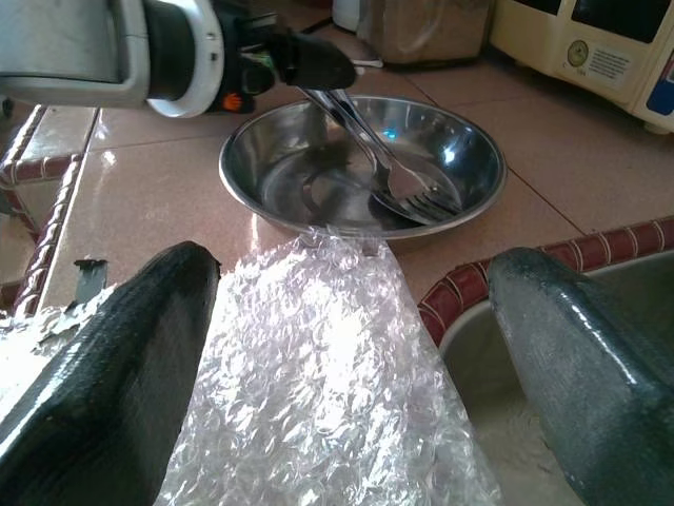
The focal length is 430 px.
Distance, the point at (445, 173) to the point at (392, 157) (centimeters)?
Around 3.8 cm

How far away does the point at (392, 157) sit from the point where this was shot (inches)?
Around 11.0 in

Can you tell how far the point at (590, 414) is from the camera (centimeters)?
Around 6.4 cm

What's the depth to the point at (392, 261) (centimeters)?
Around 18.4 cm

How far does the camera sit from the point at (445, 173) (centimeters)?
Around 28.0 cm

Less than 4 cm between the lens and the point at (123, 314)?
No

